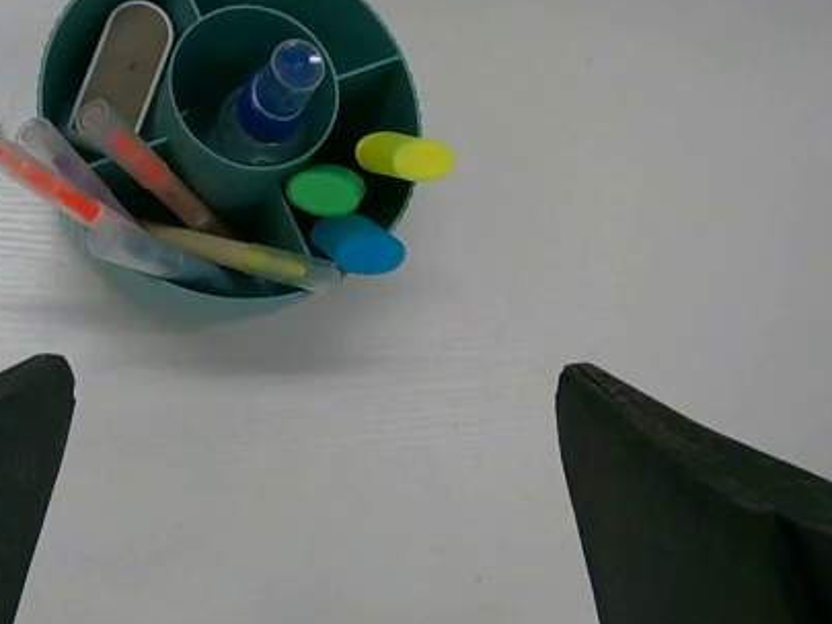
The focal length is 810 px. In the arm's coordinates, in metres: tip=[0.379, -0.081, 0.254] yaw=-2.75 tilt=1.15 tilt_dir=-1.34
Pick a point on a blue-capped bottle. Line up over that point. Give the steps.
Blue-capped bottle: pixel (257, 126)
Where the gripper would land: (157, 437)
Offset right in the picture ≈ 0.012 m
Offset up in the picture ≈ 0.098 m
Picture right, in the arm's axes = (cos(yaw), sin(yaw)) = (cos(-2.75), sin(-2.75)) = (-0.924, -0.382)
Picture up, in the arm's axes = (-sin(yaw), cos(yaw)) = (0.382, -0.924)
Move = offset right × picture right + offset up × picture up = 0.012 × (-0.924, -0.382) + 0.098 × (0.382, -0.924) = (0.026, -0.095) m
Target = tip + move = (0.379, -0.081) + (0.026, -0.095) = (0.405, -0.176) m
Distance to move = √(0.026² + (-0.095)²) = 0.098 m
Lined up to begin with (within 0.02 m)? 0.098 ≥ 0.02, so no
